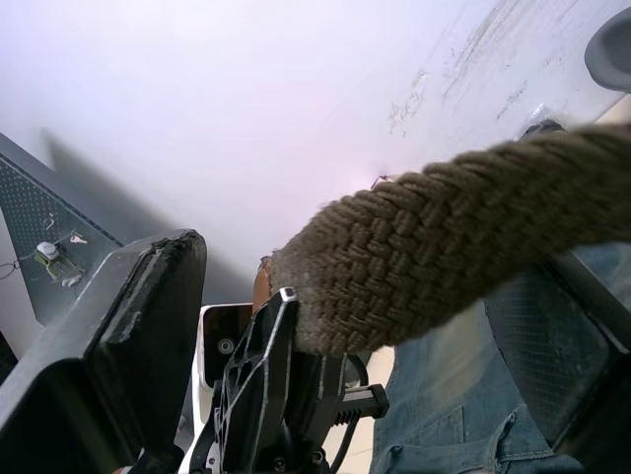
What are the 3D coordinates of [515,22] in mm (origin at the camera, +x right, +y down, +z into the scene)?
(276, -289, 520)

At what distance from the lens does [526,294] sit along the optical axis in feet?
0.24

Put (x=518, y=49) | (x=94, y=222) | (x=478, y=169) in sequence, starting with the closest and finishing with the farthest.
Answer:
(x=478, y=169)
(x=518, y=49)
(x=94, y=222)

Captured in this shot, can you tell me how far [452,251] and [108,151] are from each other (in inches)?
38.15

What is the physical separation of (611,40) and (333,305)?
1.995 feet

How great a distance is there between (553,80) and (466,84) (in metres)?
0.12

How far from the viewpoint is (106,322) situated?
0.06 metres

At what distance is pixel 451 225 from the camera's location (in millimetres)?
60

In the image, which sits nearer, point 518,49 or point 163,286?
point 163,286

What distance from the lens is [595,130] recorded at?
61 mm

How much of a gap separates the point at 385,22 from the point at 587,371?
1.884ft

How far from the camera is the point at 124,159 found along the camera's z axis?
34.41 inches

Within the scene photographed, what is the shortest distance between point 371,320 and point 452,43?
1.814 ft

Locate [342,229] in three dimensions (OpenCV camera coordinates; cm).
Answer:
(0.5, -0.1, 6.7)

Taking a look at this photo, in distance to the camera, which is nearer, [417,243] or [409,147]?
[417,243]

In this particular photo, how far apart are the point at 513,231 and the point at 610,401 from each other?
31mm

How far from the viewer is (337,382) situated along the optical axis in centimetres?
10.1

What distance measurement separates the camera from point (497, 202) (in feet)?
0.20

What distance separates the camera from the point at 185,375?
0.08 meters

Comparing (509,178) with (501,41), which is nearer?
(509,178)

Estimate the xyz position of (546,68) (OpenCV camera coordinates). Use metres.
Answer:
(0.327, -0.231, 0.531)

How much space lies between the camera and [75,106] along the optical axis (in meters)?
0.85

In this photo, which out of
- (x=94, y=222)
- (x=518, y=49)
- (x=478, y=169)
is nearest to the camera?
(x=478, y=169)
